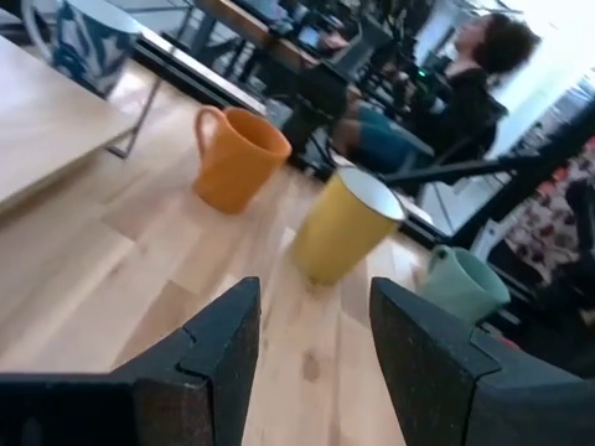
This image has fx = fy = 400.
[request] To move the green mug located at (464, 286) onto the spot of the orange mug located at (247, 149) by the shortest path, which way does it go in the image, left or right?
[1] left
[2] right
[reply] [1]
[request] From the camera's viewpoint, on which side of the orange mug located at (247, 149) is the blue mug located at (98, 31) not located: left or right?
[1] left
[2] right
[reply] [2]
[request] A person stands opposite the camera, facing it. Is 'reach left from the blue mug located at (98, 31)' the right advice for getting the green mug located at (464, 286)?
[1] no
[2] yes
[reply] [2]
[request] Which of the blue mug located at (98, 31) or the orange mug located at (247, 149) leaves more empty space between itself and the bottom of the image?
[1] the orange mug
[2] the blue mug
[reply] [2]
